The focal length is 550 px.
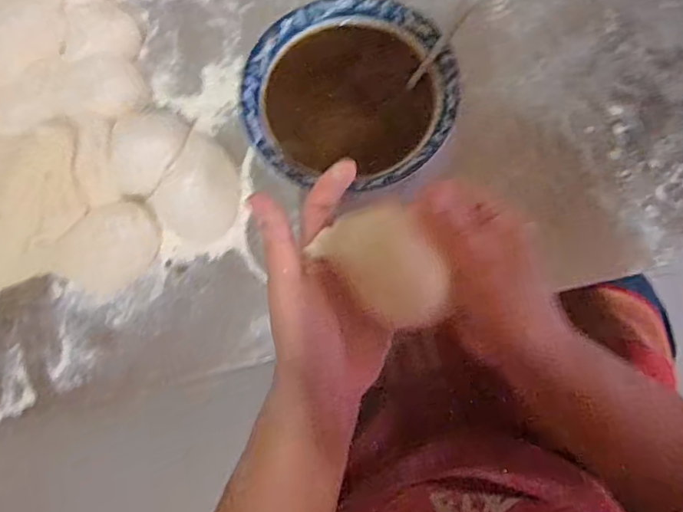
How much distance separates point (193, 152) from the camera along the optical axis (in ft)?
1.51

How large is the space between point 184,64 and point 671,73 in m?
0.45

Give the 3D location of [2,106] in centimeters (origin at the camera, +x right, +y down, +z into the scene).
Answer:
(-29.1, -13.0, 48.4)

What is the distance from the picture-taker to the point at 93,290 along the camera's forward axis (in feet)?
1.56

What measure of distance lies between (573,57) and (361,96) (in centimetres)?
20.6

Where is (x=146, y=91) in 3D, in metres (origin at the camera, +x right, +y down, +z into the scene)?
(-0.178, -0.151, 0.505)

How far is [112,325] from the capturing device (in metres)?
0.47

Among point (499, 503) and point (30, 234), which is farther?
point (30, 234)

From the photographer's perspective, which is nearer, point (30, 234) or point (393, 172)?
point (393, 172)

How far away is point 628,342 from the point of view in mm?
581

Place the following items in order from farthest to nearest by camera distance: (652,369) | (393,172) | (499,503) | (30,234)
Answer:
(652,369) → (30,234) → (393,172) → (499,503)

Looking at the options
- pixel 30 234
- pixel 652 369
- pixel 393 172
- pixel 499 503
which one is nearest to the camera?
pixel 499 503

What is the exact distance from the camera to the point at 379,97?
45.7 centimetres

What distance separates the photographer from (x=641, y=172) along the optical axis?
1.485 ft

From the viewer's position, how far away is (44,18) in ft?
1.63

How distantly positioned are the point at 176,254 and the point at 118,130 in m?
0.12

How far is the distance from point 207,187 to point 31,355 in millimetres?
196

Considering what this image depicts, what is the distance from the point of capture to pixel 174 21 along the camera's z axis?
531 mm

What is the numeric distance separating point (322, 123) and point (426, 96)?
3.52 inches

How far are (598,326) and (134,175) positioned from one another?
1.602ft

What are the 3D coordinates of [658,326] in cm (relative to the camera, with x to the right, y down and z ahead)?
(35.1, 7.8, 60.1)

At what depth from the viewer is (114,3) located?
0.52m

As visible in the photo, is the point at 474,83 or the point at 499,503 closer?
the point at 499,503
